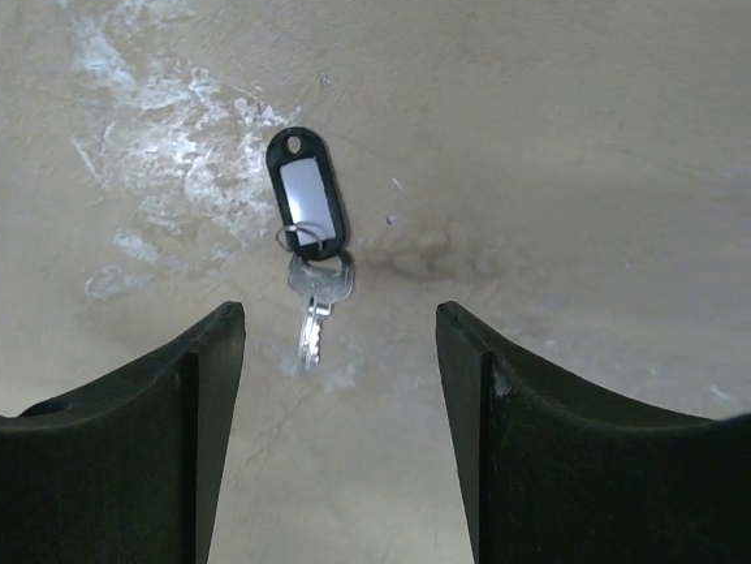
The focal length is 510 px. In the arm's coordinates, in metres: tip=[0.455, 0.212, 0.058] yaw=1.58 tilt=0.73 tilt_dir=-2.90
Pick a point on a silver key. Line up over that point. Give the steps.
Silver key: at (322, 287)
Where the gripper would land: (363, 279)
Error right in the picture ≈ -0.016 m
Error up in the picture ≈ -0.004 m
Picture right, in the arm's axes = (cos(yaw), sin(yaw)) = (cos(1.58), sin(1.58)) = (-0.009, 1.000)
Picture up, in the arm's axes = (-sin(yaw), cos(yaw)) = (-1.000, -0.009)
Move = error right × picture right + error up × picture up = -0.016 × (-0.009, 1.000) + (-0.004) × (-1.000, -0.009) = (0.004, -0.016) m
New position = tip + move = (0.455, 0.212) + (0.004, -0.016) = (0.459, 0.196) m
Distance to move = √(0.004² + (-0.016)²) = 0.016 m
Lined up already (within 0.02 m)? 0.016 < 0.02, so yes
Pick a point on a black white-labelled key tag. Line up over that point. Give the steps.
Black white-labelled key tag: at (301, 172)
Where the gripper would land: (363, 279)
Error right in the picture ≈ -0.022 m
Error up in the picture ≈ 0.039 m
Picture right, in the arm's axes = (cos(yaw), sin(yaw)) = (cos(1.58), sin(1.58)) = (-0.009, 1.000)
Picture up, in the arm's axes = (-sin(yaw), cos(yaw)) = (-1.000, -0.009)
Move = error right × picture right + error up × picture up = -0.022 × (-0.009, 1.000) + 0.039 × (-1.000, -0.009) = (-0.039, -0.022) m
New position = tip + move = (0.455, 0.212) + (-0.039, -0.022) = (0.416, 0.190) m
Distance to move = √((-0.039)² + (-0.022)²) = 0.045 m
Lined up already (within 0.02 m)? 0.045 ≥ 0.02, so no
